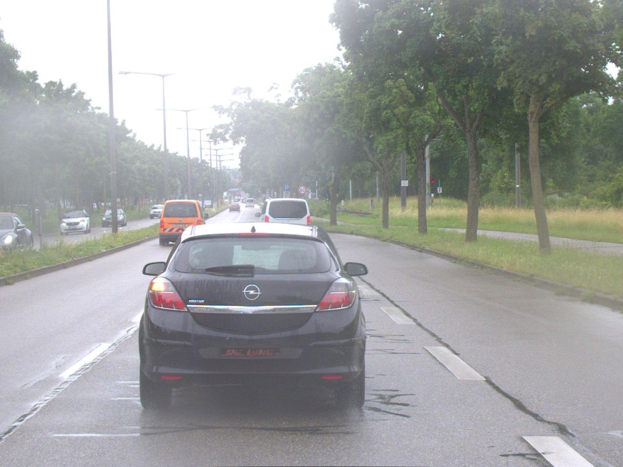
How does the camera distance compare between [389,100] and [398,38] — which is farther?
[389,100]

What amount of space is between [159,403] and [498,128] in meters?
39.0

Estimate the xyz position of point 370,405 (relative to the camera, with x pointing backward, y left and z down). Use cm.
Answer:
(-904, -40, 116)

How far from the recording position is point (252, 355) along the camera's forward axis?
29.3 feet

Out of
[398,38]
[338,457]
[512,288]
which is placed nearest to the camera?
[338,457]

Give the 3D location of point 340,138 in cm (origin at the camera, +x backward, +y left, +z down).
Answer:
(-7707, -168, -543)

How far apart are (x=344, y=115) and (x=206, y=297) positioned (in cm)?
6978

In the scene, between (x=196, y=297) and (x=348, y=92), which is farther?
(x=348, y=92)

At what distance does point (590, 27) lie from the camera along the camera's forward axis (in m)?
29.9

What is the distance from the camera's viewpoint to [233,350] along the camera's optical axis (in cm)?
895

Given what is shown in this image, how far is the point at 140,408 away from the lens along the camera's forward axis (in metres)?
8.90

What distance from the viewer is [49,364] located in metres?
13.2

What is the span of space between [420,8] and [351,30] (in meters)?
3.63

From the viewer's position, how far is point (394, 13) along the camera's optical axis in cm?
4739

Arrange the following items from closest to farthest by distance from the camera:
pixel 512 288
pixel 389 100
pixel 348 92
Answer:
pixel 512 288 < pixel 389 100 < pixel 348 92

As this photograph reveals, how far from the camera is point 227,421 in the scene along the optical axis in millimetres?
9106

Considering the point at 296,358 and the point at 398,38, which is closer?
the point at 296,358

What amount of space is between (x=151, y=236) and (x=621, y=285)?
35558 millimetres

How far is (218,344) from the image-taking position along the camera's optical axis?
8.91 metres

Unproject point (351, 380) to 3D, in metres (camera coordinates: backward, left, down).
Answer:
(-9.03, -0.27, 0.99)

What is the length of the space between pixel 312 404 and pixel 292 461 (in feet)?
1.36

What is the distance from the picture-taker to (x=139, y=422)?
9586 millimetres

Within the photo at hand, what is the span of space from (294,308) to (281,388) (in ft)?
1.79
